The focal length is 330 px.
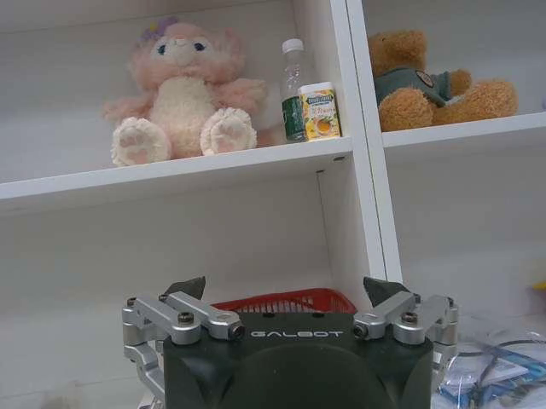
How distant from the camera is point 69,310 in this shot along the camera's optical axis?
2.015 feet

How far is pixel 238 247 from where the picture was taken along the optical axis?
629 millimetres

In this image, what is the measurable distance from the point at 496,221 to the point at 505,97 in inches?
11.78

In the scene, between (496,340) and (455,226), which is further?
(455,226)

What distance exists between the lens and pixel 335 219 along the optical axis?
538mm

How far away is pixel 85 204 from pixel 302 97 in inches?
15.56

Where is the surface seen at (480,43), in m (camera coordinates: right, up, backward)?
(0.414, 0.322, -0.649)

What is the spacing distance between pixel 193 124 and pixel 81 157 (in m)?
0.281

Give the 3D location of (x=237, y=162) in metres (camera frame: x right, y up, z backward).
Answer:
(-0.037, 0.052, -0.391)

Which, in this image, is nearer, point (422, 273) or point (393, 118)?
point (393, 118)

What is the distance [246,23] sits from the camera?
63.1 cm

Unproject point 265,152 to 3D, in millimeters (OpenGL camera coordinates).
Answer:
(-4, 65, -393)

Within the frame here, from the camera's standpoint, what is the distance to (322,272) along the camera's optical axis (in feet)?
2.079

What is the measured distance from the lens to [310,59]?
541 millimetres

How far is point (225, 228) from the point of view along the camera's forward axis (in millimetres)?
629

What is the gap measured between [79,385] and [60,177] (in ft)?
1.430

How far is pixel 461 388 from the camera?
1.258ft

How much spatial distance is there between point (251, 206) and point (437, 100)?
35.7 centimetres

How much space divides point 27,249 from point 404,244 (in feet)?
2.322

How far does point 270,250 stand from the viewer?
0.631m

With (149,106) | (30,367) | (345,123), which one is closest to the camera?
(345,123)

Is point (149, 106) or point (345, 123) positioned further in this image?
point (149, 106)

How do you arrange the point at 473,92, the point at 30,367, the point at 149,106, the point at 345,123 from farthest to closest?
the point at 30,367 → the point at 149,106 → the point at 473,92 → the point at 345,123
